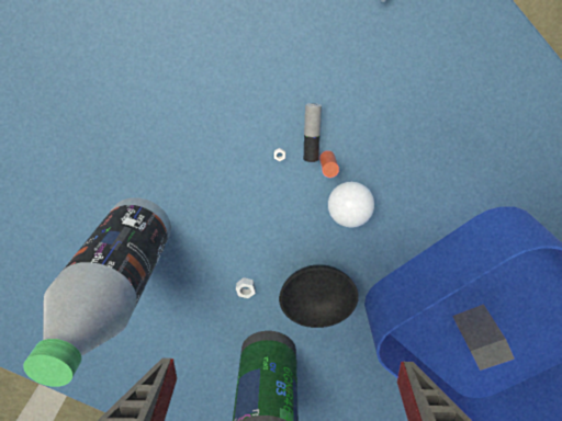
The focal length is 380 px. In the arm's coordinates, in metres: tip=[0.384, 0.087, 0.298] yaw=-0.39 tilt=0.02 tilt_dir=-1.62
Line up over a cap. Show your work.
Cap: at (328, 163)
Spot straight below the gripper: (286, 127)
Error right in the image ~ 0.037 m
Error up in the image ~ -0.024 m
Image right, in the arm's axes = (cos(yaw), sin(yaw)) = (cos(-0.39), sin(-0.39)) = (0.925, -0.380)
Image up, in the arm's axes = (-sin(yaw), cos(yaw)) = (0.380, 0.925)
Move = error right * image right + error up * image up = 0.037 * (0.925, -0.380) + (-0.024) * (0.380, 0.925) = (0.025, -0.036) m
New position = tip + move = (0.384, 0.087) + (0.025, -0.036) = (0.409, 0.051) m
Length of the move = sqrt(0.025**2 + (-0.036)**2) = 0.044 m
Already lined up (within 0.02 m)? 0.044 >= 0.02, so no
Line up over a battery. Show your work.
Battery: at (312, 132)
Spot straight below the gripper: (286, 127)
Error right in the image ~ 0.023 m
Error up in the image ~ 0.000 m
Image right, in the arm's axes = (cos(yaw), sin(yaw)) = (cos(-0.39), sin(-0.39)) = (0.925, -0.380)
Image up, in the arm's axes = (-sin(yaw), cos(yaw)) = (0.380, 0.925)
Move = error right * image right + error up * image up = 0.023 * (0.925, -0.380) + 0.000 * (0.380, 0.925) = (0.021, -0.009) m
New position = tip + move = (0.384, 0.087) + (0.021, -0.009) = (0.405, 0.078) m
Length of the move = sqrt(0.021**2 + (-0.009)**2) = 0.023 m
Already lined up (within 0.02 m)? 0.023 >= 0.02, so no
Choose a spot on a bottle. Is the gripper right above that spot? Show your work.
Bottle: at (98, 288)
Spot straight below the gripper: (286, 127)
Error right in the image ~ -0.134 m
Error up in the image ~ -0.079 m
Image right, in the arm's axes = (cos(yaw), sin(yaw)) = (cos(-0.39), sin(-0.39)) = (0.925, -0.380)
Image up, in the arm's axes = (-sin(yaw), cos(yaw)) = (0.380, 0.925)
Move = error right * image right + error up * image up = -0.134 * (0.925, -0.380) + (-0.079) * (0.380, 0.925) = (-0.154, -0.022) m
New position = tip + move = (0.384, 0.087) + (-0.154, -0.022) = (0.230, 0.065) m
Length of the move = sqrt((-0.154)**2 + (-0.022)**2) = 0.156 m
Lined up (within 0.02 m)? 0.156 >= 0.02, so no
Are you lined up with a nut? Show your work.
Nut: at (277, 151)
Spot straight below the gripper: (286, 127)
Error right in the image ~ -0.008 m
Error up in the image ~ -0.022 m
Image right, in the arm's axes = (cos(yaw), sin(yaw)) = (cos(-0.39), sin(-0.39)) = (0.925, -0.380)
Image up, in the arm's axes = (-sin(yaw), cos(yaw)) = (0.380, 0.925)
Move = error right * image right + error up * image up = -0.008 * (0.925, -0.380) + (-0.022) * (0.380, 0.925) = (-0.016, -0.017) m
New position = tip + move = (0.384, 0.087) + (-0.016, -0.017) = (0.368, 0.070) m
Length of the move = sqrt((-0.016)**2 + (-0.017)**2) = 0.023 m
Lined up (within 0.02 m)? 0.023 >= 0.02, so no
